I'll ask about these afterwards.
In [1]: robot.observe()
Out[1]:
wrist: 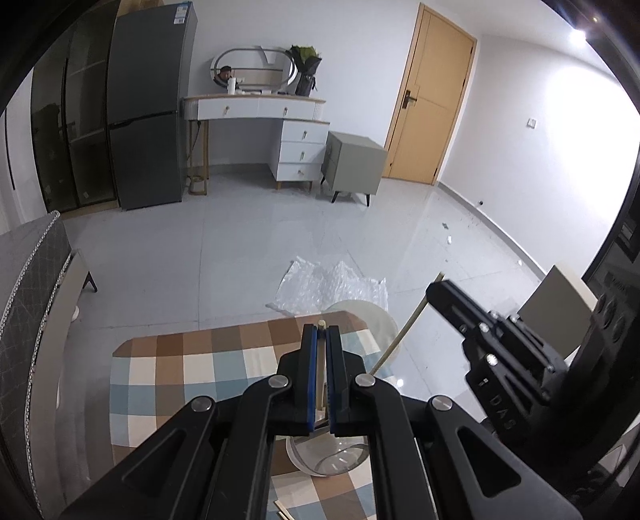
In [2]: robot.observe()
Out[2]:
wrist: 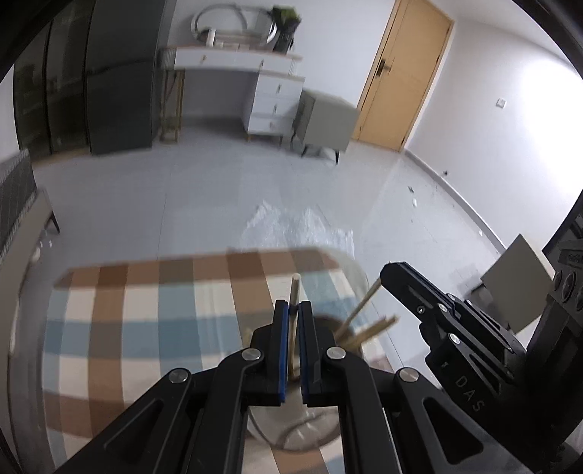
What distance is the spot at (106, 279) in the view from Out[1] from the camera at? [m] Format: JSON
{"value_m": 0.88}

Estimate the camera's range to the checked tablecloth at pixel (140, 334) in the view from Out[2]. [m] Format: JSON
{"value_m": 0.27}

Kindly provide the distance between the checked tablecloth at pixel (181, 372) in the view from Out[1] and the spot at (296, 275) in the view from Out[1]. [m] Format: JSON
{"value_m": 0.77}

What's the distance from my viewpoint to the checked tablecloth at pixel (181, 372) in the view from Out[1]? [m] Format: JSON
{"value_m": 0.39}

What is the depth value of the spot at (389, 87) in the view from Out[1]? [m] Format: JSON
{"value_m": 1.73}

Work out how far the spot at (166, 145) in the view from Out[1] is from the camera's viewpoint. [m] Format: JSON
{"value_m": 1.15}

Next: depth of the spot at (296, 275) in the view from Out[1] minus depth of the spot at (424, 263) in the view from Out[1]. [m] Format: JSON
{"value_m": -0.28}

